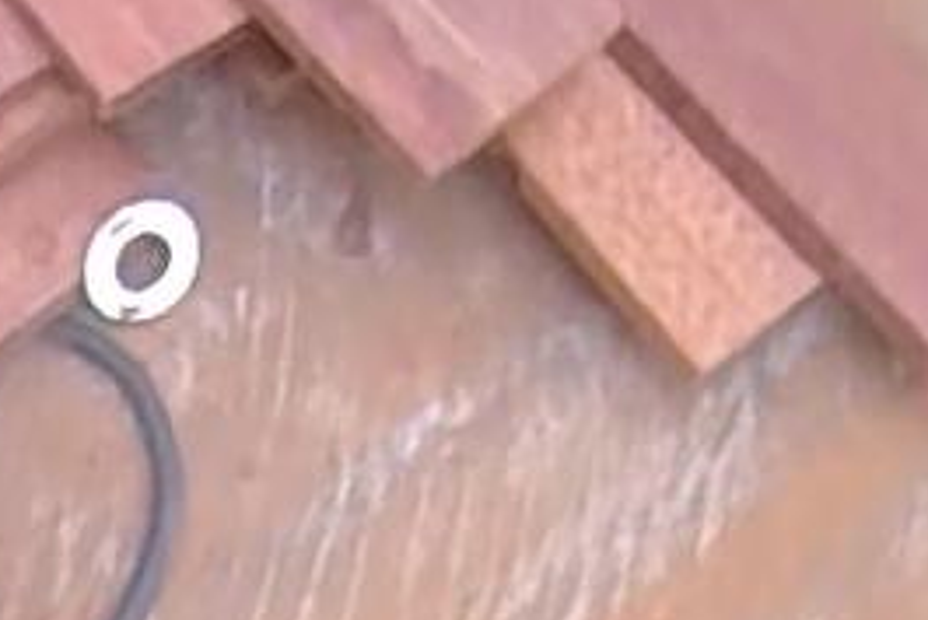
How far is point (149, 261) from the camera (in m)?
0.53
